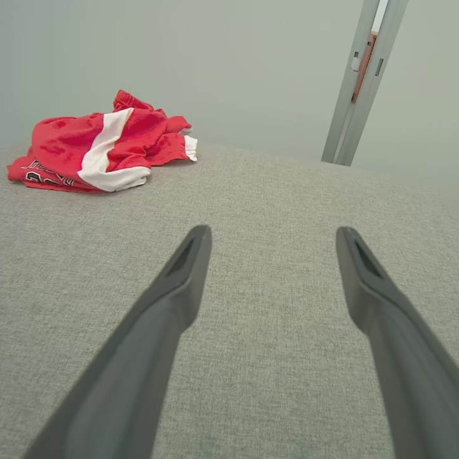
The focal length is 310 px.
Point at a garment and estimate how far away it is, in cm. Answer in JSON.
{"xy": [95, 152], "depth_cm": 33.0}
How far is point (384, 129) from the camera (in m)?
0.742
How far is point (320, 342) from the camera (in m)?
0.208
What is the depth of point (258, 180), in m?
0.374
